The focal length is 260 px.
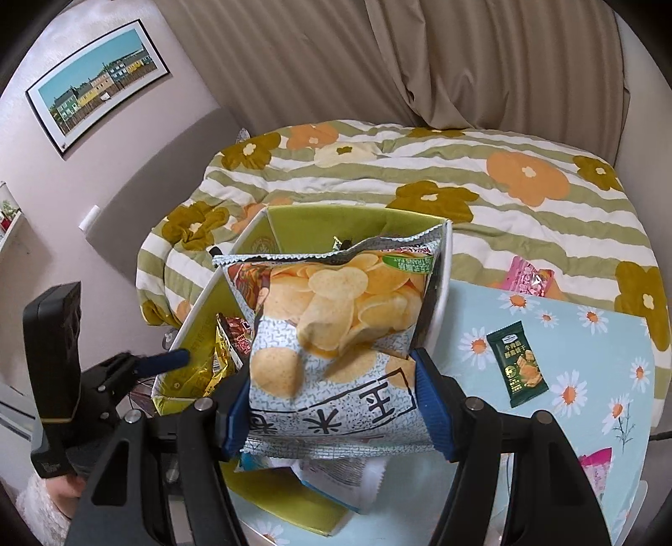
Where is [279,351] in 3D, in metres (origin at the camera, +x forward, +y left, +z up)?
(0.082, 0.019, -0.022)

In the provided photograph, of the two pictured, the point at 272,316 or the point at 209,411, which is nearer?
the point at 209,411

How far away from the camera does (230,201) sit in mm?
949

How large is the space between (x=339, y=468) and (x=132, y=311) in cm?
134.1

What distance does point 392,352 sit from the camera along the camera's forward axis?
9.3 centimetres

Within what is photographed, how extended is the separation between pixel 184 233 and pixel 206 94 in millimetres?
973

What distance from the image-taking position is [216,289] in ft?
0.998

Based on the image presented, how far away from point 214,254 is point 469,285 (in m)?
0.818

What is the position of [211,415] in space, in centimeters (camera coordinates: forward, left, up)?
(6.6, 3.9, -4.1)

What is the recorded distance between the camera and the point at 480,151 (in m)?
0.688

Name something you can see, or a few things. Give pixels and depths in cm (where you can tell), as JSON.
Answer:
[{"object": "large potato chip bag", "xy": [336, 319], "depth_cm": 8.6}, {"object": "dark green packet", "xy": [517, 369], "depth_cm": 23.0}, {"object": "daisy-print table", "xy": [588, 336]}, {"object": "flowered quilt", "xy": [462, 176], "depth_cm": 68.6}]

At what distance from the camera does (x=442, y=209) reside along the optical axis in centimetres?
62.3

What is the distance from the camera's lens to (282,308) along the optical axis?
3.53 inches

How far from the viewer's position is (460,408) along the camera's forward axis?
0.227 feet

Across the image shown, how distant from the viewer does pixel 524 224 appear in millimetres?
521

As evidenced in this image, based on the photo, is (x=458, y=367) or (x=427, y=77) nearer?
(x=458, y=367)

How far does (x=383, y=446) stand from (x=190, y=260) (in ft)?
3.081

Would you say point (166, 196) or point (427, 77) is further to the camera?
point (166, 196)
